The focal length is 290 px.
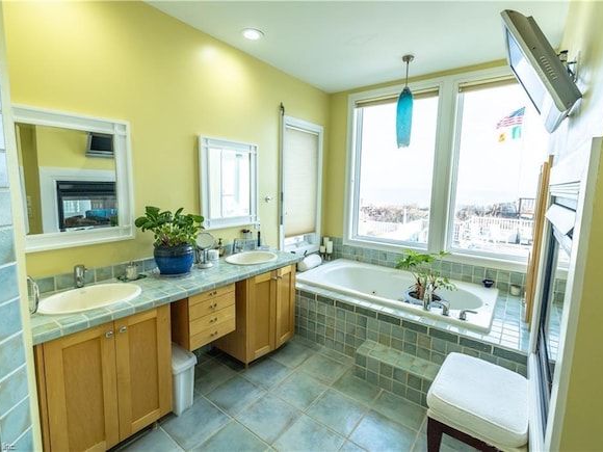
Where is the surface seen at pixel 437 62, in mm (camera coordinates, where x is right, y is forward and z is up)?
(1288, 2716, 1546)

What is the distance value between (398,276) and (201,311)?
2.22 meters

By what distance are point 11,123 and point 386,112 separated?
3.33 meters

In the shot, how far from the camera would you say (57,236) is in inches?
67.7

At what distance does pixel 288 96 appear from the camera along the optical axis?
3116 mm

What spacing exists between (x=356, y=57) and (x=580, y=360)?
274 centimetres

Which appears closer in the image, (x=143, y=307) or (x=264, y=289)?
(x=143, y=307)

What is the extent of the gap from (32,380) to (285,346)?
2.09 m

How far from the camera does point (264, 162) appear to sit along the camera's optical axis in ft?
9.71

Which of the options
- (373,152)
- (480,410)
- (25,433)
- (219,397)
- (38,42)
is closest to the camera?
(25,433)

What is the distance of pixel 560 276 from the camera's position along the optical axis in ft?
3.40

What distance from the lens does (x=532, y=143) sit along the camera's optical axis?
8.45ft

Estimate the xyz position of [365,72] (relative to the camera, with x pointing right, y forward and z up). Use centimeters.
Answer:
(67, 299, 159)

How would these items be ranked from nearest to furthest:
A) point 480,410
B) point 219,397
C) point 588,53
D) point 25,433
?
point 25,433 < point 588,53 < point 480,410 < point 219,397

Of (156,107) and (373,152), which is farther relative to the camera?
(373,152)

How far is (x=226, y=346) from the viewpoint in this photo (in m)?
2.45

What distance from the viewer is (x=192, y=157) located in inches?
92.6

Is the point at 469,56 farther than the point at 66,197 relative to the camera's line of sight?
Yes

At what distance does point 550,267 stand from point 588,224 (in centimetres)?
100

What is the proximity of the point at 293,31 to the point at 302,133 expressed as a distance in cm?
122

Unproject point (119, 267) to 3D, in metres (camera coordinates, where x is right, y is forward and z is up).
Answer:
(-1.22, 1.99, -0.28)

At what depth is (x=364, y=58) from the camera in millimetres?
2674

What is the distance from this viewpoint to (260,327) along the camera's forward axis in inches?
93.6
